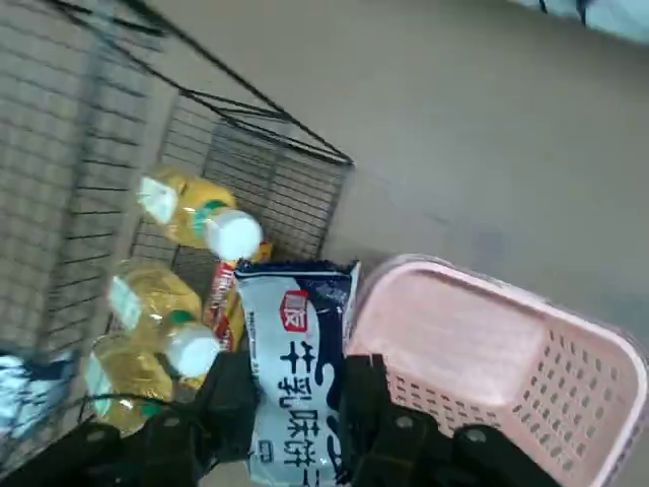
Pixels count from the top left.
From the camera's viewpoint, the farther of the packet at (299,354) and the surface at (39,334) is the surface at (39,334).
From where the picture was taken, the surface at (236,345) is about 56.3 cm away.
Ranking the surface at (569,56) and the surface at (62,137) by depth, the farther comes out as the surface at (62,137).
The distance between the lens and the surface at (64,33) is 57.6 cm.
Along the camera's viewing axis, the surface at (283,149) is 56.0 cm out.
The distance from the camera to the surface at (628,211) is 52.0 cm.
